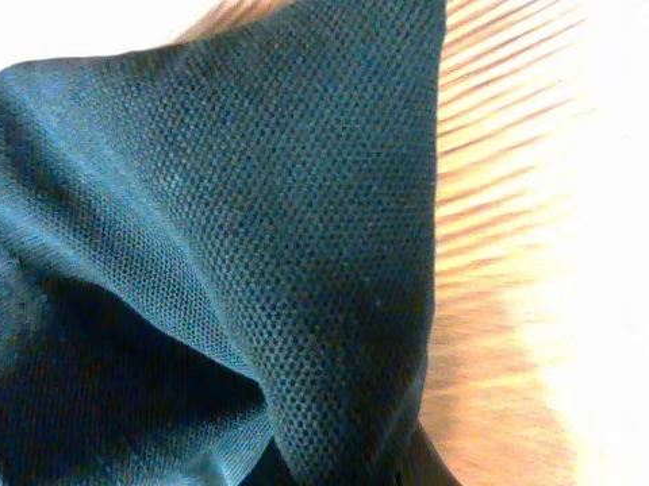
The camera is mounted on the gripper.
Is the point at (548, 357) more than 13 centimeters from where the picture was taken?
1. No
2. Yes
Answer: 1. No
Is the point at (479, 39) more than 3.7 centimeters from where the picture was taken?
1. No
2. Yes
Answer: 2. Yes
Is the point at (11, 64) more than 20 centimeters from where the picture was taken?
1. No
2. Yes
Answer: 1. No
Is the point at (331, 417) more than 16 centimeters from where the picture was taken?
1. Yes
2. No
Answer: 2. No
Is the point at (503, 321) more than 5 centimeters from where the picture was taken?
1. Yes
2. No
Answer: 1. Yes
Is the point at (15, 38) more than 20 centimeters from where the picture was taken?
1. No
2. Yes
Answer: 1. No
